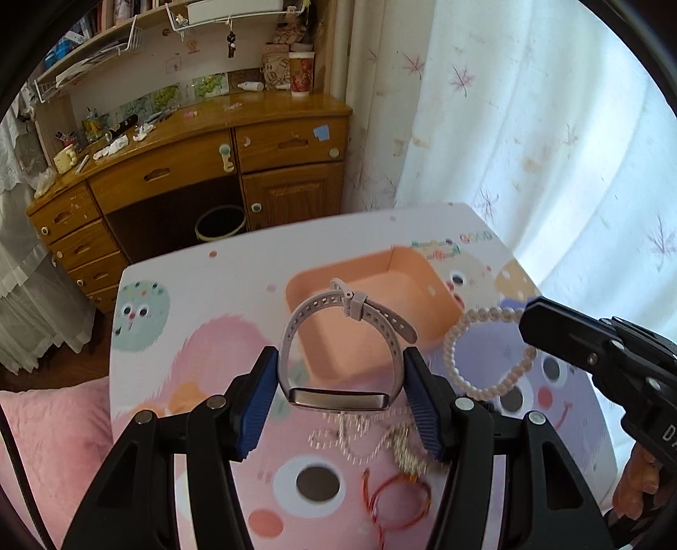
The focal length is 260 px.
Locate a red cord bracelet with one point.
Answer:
(398,504)

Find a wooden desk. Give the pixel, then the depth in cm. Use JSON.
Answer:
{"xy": [191, 169], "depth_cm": 60.5}

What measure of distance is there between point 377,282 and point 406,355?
0.751 feet

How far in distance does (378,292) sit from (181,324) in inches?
10.03

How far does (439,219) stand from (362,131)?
0.405m

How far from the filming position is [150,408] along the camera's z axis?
8.40 inches

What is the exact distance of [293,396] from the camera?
0.330 ft

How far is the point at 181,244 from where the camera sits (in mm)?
1167

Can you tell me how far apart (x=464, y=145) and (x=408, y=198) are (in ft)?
0.581

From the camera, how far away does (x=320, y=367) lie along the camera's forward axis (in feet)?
0.843

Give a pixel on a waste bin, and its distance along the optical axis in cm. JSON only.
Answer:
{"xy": [220, 222], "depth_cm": 105.0}

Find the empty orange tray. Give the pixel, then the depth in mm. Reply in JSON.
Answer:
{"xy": [440, 292], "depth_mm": 293}

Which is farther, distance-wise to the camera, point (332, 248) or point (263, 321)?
point (332, 248)

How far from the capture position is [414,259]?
317mm

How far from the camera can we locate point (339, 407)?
0.328ft

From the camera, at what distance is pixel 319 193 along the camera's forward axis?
33.04 inches

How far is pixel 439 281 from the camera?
0.949 feet

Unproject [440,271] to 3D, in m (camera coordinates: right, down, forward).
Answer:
(0.151, -0.023, 0.361)

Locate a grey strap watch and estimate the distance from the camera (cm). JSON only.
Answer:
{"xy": [339, 334], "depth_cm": 29.1}

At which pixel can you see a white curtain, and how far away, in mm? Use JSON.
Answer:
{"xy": [529, 127], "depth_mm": 261}

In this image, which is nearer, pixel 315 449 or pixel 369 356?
pixel 315 449

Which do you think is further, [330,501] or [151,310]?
[151,310]

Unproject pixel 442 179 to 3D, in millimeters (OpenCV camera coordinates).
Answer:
(225, -231, 490)
